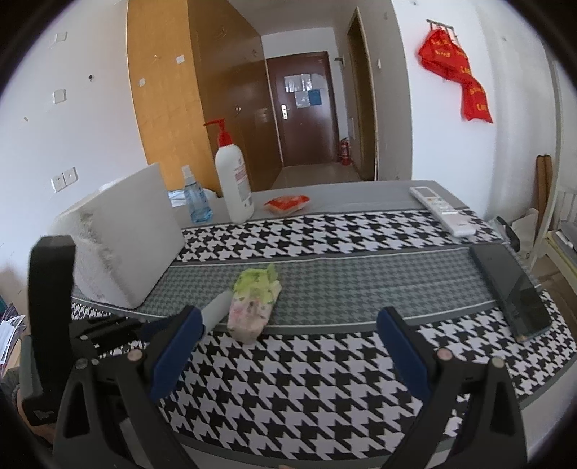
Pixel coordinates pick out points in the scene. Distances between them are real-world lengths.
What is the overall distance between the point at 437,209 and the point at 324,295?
0.848 feet

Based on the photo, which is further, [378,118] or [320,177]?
[320,177]

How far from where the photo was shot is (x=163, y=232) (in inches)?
12.43

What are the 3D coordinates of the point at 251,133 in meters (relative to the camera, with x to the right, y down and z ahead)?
(-0.397, -1.191, 2.122)

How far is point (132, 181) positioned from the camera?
0.242 meters

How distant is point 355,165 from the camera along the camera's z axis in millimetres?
3059

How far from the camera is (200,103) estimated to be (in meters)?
1.126

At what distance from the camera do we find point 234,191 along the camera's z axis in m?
0.375

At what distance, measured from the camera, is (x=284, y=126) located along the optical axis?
11.050 feet

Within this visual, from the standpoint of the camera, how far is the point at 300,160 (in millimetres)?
3676

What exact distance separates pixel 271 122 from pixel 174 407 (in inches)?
139.23

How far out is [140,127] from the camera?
121.3cm

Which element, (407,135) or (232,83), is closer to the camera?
(407,135)

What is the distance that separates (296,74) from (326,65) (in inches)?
20.22

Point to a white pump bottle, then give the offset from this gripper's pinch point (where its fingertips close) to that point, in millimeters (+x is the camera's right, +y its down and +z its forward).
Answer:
[233,188], offset (-98, -137, 243)

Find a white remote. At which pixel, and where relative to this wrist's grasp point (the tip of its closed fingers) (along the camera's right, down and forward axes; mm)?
[442, 209], offset (260, -97, 178)

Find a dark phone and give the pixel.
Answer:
(510, 289)

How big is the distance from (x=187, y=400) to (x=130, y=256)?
0.652 feet

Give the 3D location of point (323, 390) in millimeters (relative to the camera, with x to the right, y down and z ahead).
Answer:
(27, 114, 145)

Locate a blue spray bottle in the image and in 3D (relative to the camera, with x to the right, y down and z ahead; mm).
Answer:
[195, 200], at (-195, -93, 425)

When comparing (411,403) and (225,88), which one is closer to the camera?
(411,403)
